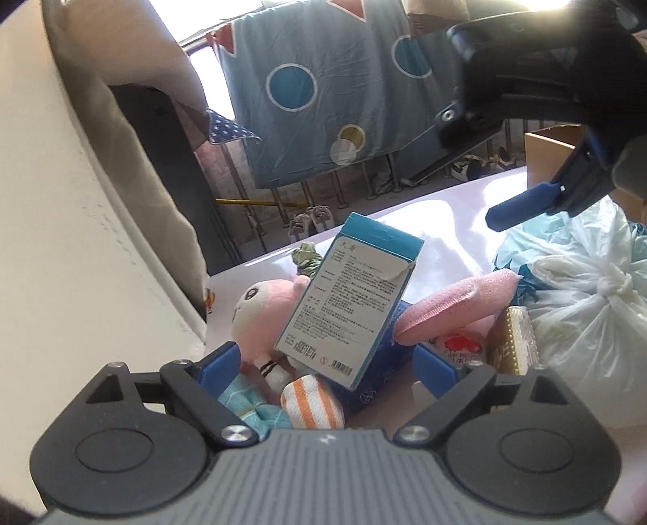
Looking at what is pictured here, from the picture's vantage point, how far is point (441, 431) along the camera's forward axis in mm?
61

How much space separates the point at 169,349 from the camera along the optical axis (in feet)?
0.995

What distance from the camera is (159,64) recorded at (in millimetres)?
320

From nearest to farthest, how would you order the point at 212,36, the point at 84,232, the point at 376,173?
1. the point at 84,232
2. the point at 212,36
3. the point at 376,173

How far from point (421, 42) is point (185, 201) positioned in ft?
4.037

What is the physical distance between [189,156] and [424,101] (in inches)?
42.84

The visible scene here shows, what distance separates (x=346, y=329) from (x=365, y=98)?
1.263 meters

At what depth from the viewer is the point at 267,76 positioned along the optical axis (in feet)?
3.456

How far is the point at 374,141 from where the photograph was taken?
1.285 meters

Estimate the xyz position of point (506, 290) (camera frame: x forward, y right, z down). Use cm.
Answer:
(20.7, 14.1, 1.1)

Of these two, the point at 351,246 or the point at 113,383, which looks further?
the point at 351,246

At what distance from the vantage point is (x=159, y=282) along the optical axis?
32.9cm

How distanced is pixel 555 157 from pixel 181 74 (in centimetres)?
56.9

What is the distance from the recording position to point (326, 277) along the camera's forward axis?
0.776ft

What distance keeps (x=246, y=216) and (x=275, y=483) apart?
58.11 inches

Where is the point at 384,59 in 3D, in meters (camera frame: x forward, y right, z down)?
(1.061, 0.253, -0.953)

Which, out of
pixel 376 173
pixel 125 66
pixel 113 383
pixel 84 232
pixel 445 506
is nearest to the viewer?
pixel 445 506

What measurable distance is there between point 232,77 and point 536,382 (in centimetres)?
137.7

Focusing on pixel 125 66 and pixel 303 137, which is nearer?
pixel 125 66

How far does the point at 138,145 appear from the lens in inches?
12.28

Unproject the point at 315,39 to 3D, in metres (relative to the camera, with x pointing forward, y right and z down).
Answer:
(0.987, -0.048, -1.002)

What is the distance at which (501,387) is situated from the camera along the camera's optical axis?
0.264ft

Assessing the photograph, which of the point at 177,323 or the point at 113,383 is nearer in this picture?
the point at 113,383
